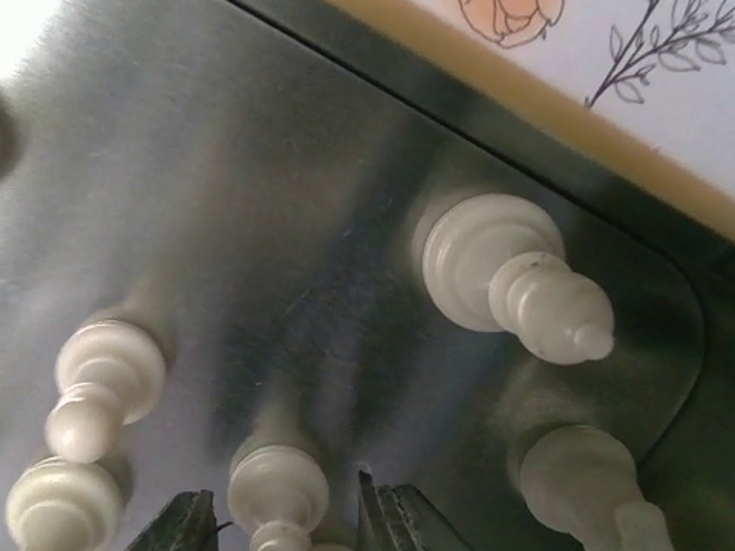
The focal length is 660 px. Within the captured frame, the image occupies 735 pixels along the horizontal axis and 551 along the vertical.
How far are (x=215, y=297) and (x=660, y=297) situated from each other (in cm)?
6.7

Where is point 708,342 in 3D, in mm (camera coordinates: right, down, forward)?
(53, 11, 109)

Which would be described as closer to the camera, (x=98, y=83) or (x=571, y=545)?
(x=98, y=83)

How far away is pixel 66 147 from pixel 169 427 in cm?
4.5

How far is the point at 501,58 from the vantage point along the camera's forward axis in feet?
0.322

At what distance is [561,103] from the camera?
10.1 centimetres

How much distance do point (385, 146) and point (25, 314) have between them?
5.8 centimetres

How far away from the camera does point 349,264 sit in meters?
0.097

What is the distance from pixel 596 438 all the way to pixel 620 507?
0.016 m

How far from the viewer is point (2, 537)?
0.100 metres

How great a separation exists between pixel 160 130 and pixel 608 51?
65mm

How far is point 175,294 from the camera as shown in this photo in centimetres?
9.4

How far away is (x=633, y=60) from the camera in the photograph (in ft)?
0.332

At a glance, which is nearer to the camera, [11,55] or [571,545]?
[11,55]

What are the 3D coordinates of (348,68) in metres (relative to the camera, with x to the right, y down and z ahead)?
(-0.003, -0.028, 0.090)

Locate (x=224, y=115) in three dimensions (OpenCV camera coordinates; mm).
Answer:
(-20, -22, 89)

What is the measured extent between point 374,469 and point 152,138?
62 millimetres

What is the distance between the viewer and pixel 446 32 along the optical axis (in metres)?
0.095

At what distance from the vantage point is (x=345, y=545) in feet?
0.360

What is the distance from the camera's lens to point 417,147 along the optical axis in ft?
0.308

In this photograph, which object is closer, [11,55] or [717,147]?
[11,55]
